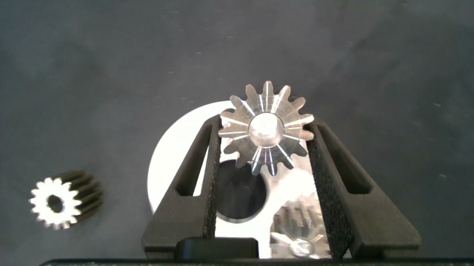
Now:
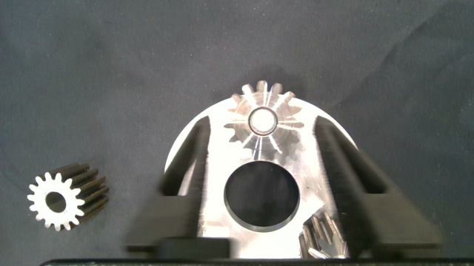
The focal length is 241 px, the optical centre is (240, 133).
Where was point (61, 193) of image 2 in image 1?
[60, 196]
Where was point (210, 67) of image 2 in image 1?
[187, 82]
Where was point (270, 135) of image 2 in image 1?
moved
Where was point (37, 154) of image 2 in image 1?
[39, 163]
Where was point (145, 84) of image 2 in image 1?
[133, 99]
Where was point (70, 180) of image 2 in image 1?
[69, 183]
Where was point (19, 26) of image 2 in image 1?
[25, 54]
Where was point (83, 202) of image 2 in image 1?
[80, 202]
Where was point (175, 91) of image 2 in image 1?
[159, 104]
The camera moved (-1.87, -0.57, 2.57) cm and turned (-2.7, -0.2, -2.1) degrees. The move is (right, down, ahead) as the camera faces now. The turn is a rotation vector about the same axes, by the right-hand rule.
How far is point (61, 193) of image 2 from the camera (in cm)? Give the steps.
Same point in image 1: (60, 196)
Lens distortion: small
With the camera's turn undone = (60, 196) rotated by (2.7, 0.2, 2.1) degrees = (61, 177)
Parallax in y = 177 - 193 = -16 px
Pixels from centre = 177 - 133 = 44 px
Depth = (focal length * move down - pixels from centre * move ahead) / parallax = (241 * (-0.57) - 44 * 2.57) / (-16) = (-137.37 - 113.08) / (-16) = -250.45 / (-16) = 15.7 cm
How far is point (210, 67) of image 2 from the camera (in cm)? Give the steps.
Same point in image 1: (187, 82)
Lens distortion: small
With the camera's turn undone = (187, 82) rotated by (2.7, 0.2, 2.1) degrees = (189, 68)
Parallax in x = 189 - 210 = -21 px
Pixels from centre = 189 - 240 = -51 px
Depth = (focal length * move right - pixels from centre * move ahead) / parallax = (241 * (-1.87) - (-51) * 2.57) / (-21) = (-450.67 - (-131.07)) / (-21) = -319.6 / (-21) = 15.2 cm
